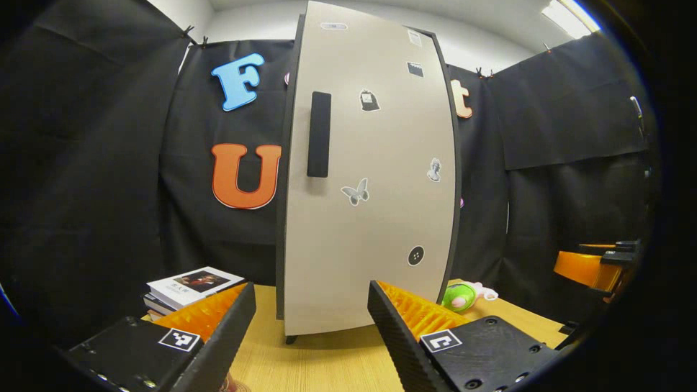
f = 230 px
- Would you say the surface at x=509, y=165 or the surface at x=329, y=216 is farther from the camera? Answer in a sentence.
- Of the surface at x=509, y=165 and the surface at x=329, y=216, the one with the larger depth is the surface at x=509, y=165.
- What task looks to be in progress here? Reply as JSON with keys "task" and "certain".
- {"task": "approaching a closed cabinet with a dark handle, possibly to open it", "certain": false}
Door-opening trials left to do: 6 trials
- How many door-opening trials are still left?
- 6 trials
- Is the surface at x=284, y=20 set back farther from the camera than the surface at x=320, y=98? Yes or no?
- yes
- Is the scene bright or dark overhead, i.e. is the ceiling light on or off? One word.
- On
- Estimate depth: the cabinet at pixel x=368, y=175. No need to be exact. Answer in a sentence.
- The range from the camera to the cabinet at pixel x=368, y=175 is 38 cm.
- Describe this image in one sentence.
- A two-jaw gripper with orange pads faces a pale cabinet covered in stickers on a wooden table, with books to the left, a green and pink toy to the right, and black curtains with big colourful letters behind.
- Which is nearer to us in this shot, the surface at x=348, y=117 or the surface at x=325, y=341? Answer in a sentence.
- Of the two, the surface at x=348, y=117 and the surface at x=325, y=341, the one nearest the camera is the surface at x=348, y=117.
